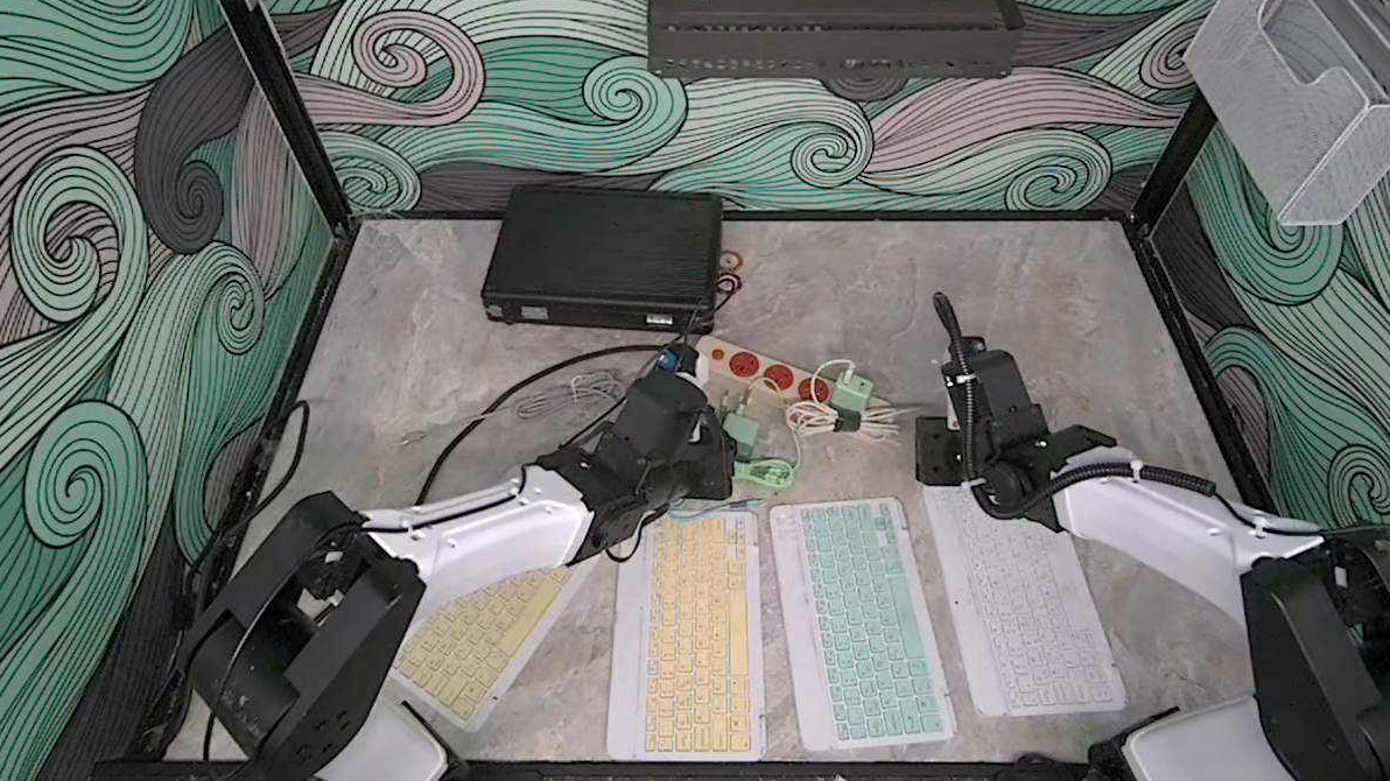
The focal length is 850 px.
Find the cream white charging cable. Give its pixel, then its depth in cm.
(897, 387), 104.3 cm
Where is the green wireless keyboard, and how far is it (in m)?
(869, 665), 0.832 m
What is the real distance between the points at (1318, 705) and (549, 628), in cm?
64.6
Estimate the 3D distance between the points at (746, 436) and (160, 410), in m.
0.62
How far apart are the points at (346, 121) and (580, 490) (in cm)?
76.1
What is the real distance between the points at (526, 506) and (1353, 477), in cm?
86.1
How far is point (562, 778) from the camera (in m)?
0.78
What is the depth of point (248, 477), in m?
1.02
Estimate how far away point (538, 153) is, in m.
1.23
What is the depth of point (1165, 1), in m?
1.02
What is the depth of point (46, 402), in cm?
73.1
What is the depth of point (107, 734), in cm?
79.5
